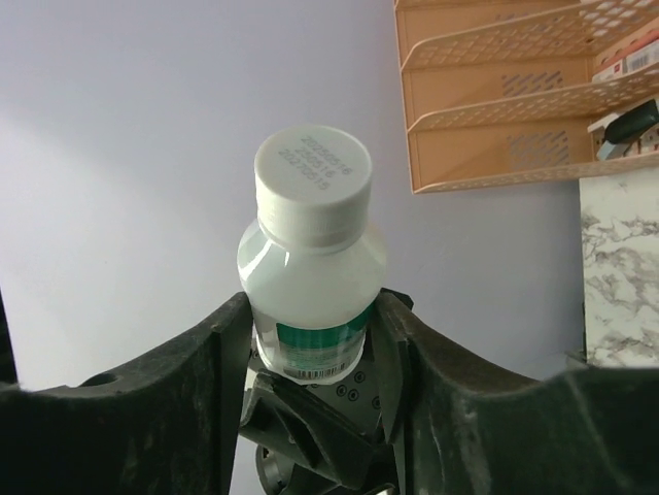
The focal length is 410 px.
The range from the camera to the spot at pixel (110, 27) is 58.8 centimeters.
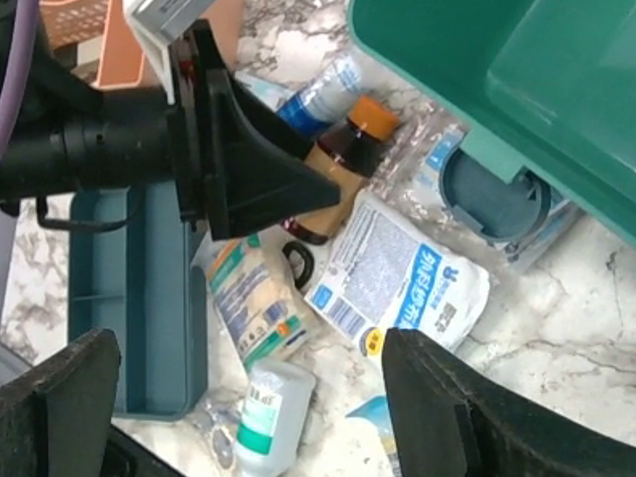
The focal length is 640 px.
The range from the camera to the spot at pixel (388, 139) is 42.4 centimeters.
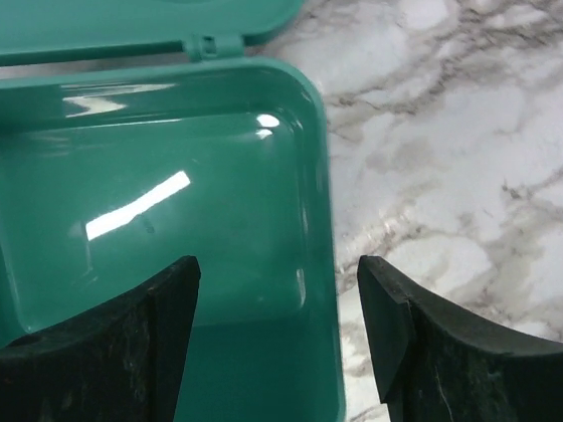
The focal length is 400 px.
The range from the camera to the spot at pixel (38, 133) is 25.7 centimeters.
